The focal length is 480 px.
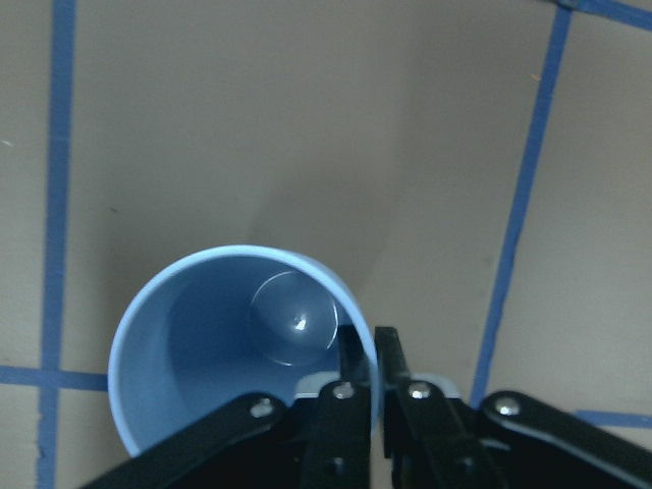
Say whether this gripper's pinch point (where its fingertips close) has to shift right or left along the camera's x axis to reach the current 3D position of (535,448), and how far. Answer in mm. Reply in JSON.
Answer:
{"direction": "right", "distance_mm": 30}

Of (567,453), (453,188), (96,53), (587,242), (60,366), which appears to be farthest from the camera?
(587,242)

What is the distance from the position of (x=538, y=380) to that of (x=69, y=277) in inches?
11.14

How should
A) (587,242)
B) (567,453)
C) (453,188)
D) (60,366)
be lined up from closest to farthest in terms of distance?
(567,453), (60,366), (453,188), (587,242)

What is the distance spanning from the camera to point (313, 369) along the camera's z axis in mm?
242

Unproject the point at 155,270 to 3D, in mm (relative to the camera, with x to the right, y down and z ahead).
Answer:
(-87, 14, 232)

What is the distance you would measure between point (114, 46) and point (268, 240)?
11.1cm

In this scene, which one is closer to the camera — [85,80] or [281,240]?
[85,80]

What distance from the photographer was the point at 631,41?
27.2cm

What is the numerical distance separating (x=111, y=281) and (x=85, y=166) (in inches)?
2.17

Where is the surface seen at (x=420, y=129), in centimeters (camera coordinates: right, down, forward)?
(4.5, -5.9, 25.0)

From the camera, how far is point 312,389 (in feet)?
0.390

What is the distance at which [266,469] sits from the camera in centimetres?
8.0

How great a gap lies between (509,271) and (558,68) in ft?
0.385

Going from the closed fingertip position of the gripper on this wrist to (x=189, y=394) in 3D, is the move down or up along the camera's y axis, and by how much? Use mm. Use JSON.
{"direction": "down", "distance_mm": 19}

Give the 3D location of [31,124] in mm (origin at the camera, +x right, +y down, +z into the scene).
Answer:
(-130, -51, 204)

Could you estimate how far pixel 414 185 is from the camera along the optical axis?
257mm

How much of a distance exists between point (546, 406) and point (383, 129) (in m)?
0.171

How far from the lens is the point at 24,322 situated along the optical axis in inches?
8.75

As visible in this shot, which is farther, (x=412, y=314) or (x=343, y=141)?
(x=412, y=314)

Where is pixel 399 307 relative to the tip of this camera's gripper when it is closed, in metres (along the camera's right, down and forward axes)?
(0.026, -0.002, 0.113)

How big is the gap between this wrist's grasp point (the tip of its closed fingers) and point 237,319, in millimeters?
85

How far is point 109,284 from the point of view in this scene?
22.8 centimetres

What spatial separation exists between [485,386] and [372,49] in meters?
0.212

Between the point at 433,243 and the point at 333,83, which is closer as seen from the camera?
the point at 333,83

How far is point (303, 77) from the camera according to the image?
22.9cm

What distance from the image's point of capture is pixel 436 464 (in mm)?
84
